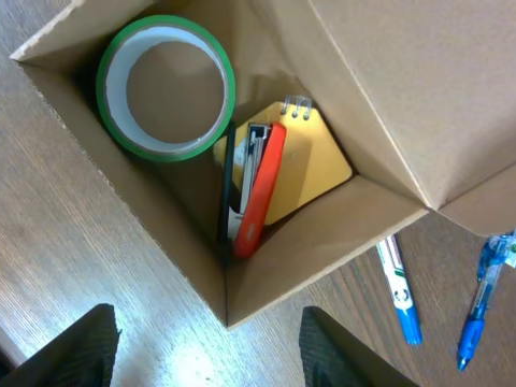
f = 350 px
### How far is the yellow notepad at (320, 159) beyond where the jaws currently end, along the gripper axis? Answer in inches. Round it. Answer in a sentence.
In the pointing direction, the distance still to close between the jaws and the yellow notepad at (320, 159) is 7in.

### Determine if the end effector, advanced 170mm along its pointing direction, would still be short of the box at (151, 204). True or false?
false

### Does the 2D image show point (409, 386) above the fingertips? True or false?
False.

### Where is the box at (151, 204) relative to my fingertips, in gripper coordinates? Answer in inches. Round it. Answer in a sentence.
In the end effector's own frame, reaching the box at (151, 204) takes a move of 2in to the left, 1in down and 5in forward.

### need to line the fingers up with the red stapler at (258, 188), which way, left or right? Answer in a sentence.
Compared with the jaws, the red stapler at (258, 188) is off to the right.

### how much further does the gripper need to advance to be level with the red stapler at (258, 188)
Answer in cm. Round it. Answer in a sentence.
In the pointing direction, the distance still to close between the jaws and the red stapler at (258, 188) is 16cm.

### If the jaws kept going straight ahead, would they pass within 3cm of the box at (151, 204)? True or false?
false

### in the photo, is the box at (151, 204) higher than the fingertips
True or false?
True.

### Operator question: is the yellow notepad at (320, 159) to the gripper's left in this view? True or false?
false

